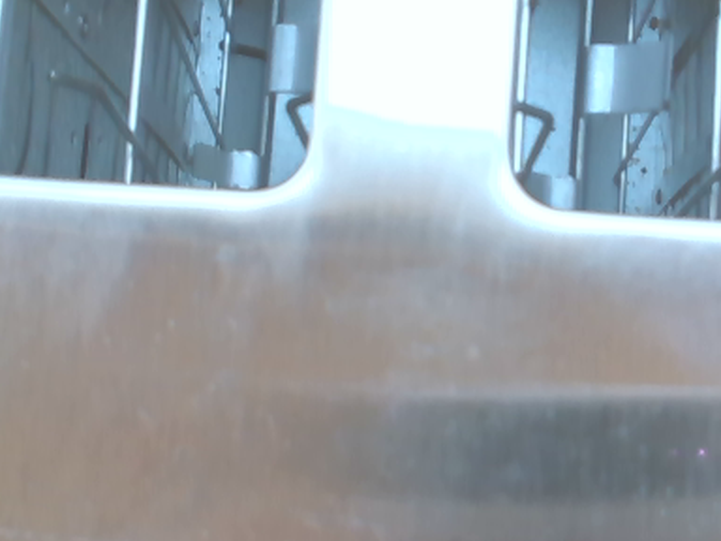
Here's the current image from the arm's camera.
how far between the point at column 122, row 359 and the point at column 149, row 538
(Unit: metres) Number only.
Answer: 0.016
Let me know the depth of the point at column 449, row 275. (Unit: metres) Number only.
Answer: 0.104
How far is the point at column 122, row 359 from where the picture was taken (metres)? Number only.
Answer: 0.104
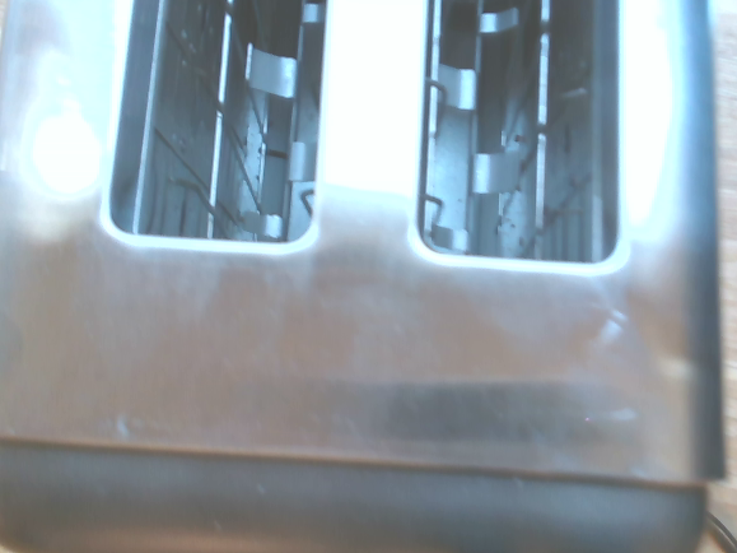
how far between the point at column 491, row 501 and the point at column 449, row 521
(Unit: metres) Number only.
Answer: 0.008
Let me know the depth of the point at column 671, row 418. (Unit: metres) Number only.
Answer: 0.134
How far is the point at column 257, row 144 from where the picture was taken (metres)? Number only.
Answer: 0.286
